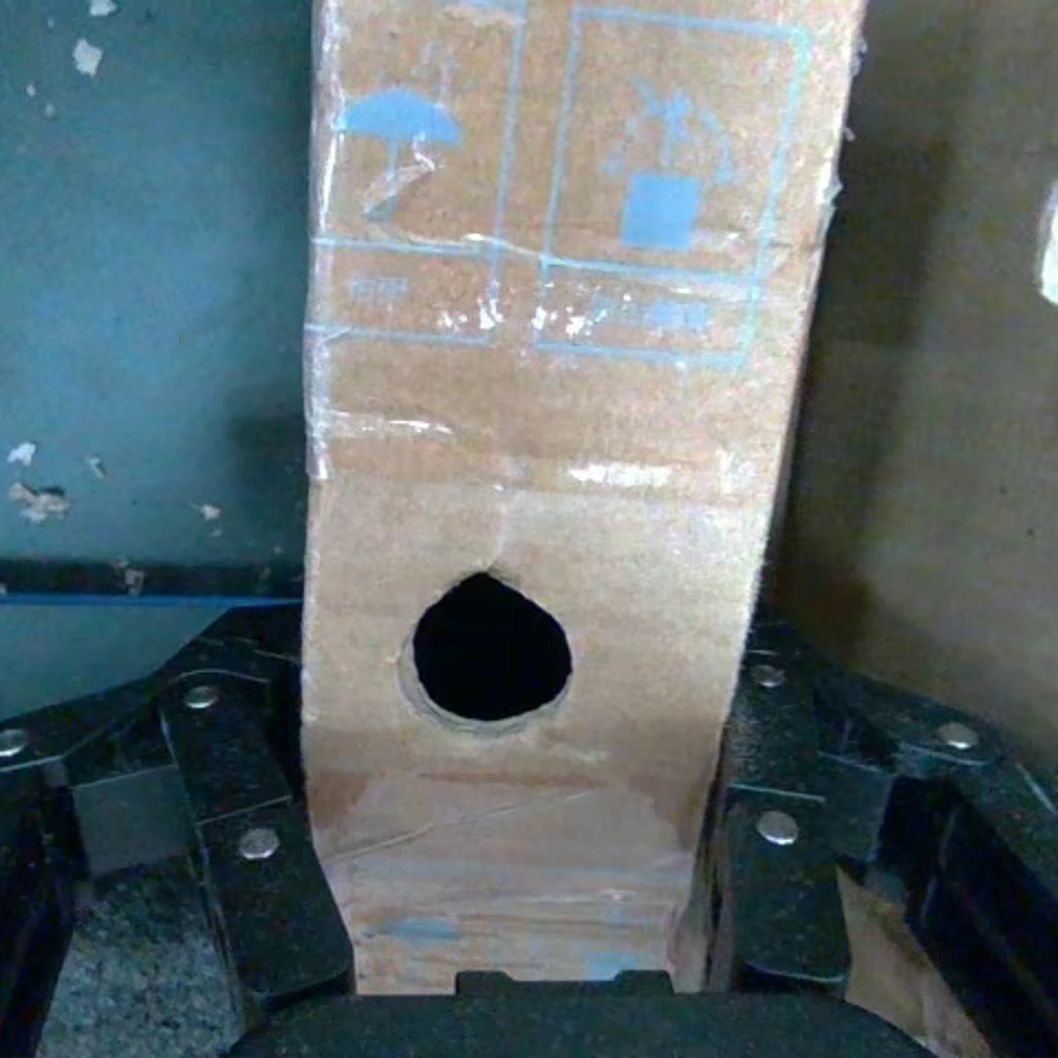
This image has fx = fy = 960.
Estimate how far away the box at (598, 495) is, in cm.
10.5
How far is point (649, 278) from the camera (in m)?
0.098
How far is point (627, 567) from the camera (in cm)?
10.8
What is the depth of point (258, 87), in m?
0.197
